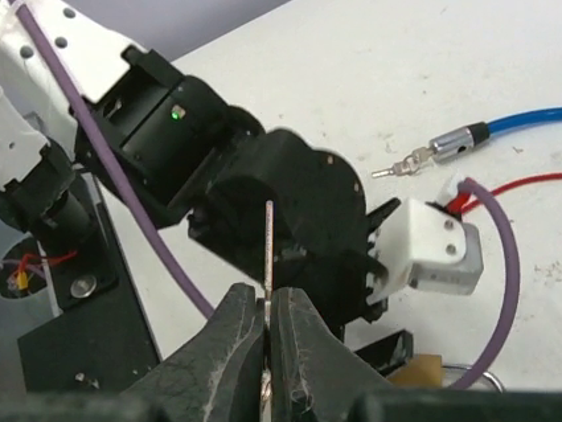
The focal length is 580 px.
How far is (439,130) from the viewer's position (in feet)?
2.11

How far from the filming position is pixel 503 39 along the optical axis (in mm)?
711

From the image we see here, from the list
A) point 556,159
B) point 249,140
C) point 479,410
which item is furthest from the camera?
point 556,159

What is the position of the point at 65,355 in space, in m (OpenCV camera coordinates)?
(-0.220, 0.147, 0.578)

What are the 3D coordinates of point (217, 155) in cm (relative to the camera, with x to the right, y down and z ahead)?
(-3.9, -3.4, 35.1)

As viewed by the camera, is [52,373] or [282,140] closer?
[282,140]

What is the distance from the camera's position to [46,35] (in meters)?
0.32

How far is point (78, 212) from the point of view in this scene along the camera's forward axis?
2.129 ft

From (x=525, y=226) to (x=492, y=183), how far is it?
61 mm

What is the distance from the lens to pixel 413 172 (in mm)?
616

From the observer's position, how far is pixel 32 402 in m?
0.03

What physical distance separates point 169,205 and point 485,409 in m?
0.31

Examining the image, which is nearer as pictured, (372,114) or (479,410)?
(479,410)

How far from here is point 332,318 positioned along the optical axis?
0.38m

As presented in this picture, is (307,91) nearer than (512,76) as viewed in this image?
No

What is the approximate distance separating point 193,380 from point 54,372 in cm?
54.5

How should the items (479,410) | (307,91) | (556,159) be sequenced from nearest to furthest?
(479,410) → (556,159) → (307,91)

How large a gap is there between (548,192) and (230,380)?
0.55 metres

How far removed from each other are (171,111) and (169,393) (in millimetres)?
272

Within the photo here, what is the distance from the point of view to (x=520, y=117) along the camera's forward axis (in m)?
0.61

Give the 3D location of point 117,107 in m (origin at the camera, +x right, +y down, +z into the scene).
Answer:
(-0.094, -0.059, 0.330)

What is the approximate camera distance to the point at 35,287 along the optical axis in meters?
0.65

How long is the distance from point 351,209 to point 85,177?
0.52 meters
